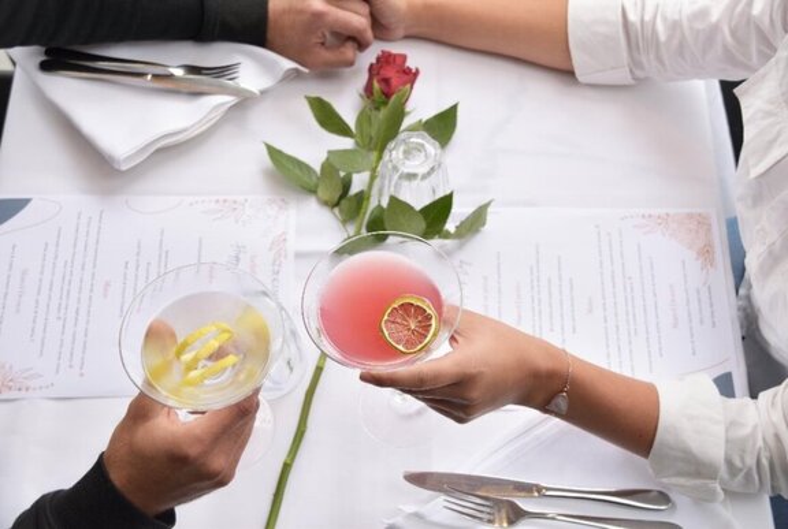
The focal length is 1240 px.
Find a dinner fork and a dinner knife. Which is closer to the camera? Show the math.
Dinner fork: pixel (144, 64), depth ≈ 115.6 cm
Dinner knife: pixel (534, 488), depth ≈ 100.9 cm
Depths: 100.9 < 115.6
Closer to the camera: dinner knife
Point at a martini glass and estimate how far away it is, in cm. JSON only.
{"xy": [383, 319], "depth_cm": 98.7}
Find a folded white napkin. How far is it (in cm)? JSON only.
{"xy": [151, 108], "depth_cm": 114.4}
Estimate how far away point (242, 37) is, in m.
1.181
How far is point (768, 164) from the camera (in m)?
1.071
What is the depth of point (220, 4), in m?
1.161
